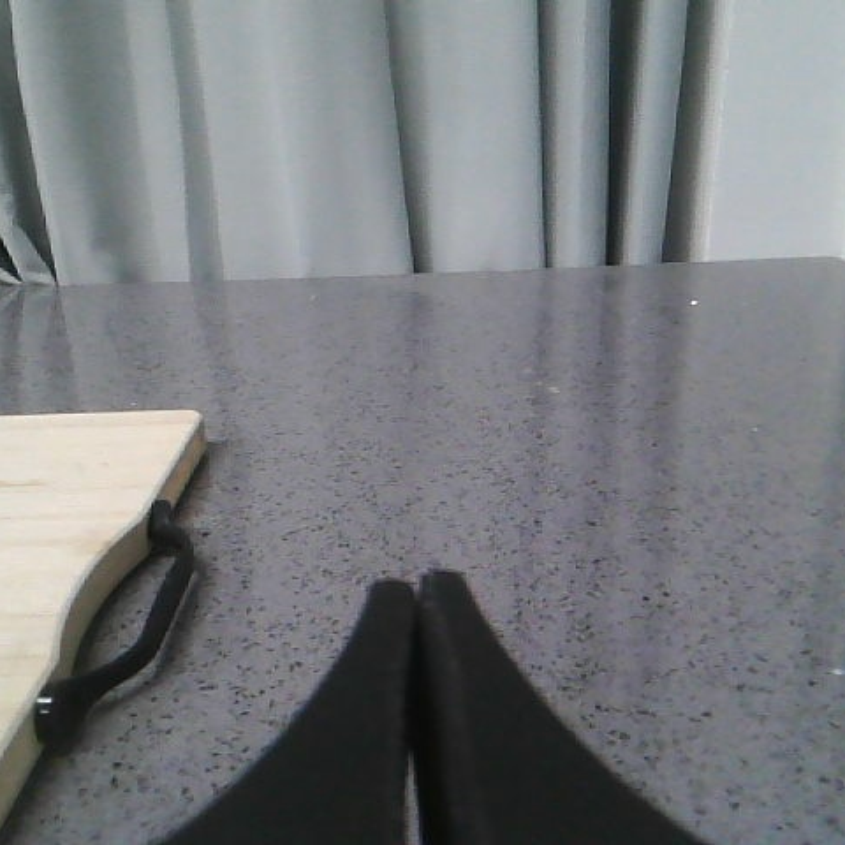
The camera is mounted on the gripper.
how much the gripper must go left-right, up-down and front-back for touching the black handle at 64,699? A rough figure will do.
Measured from the fingertips in the gripper frame, the black handle at 64,699 lies 0.09 m left, 0.08 m down and 0.09 m forward.
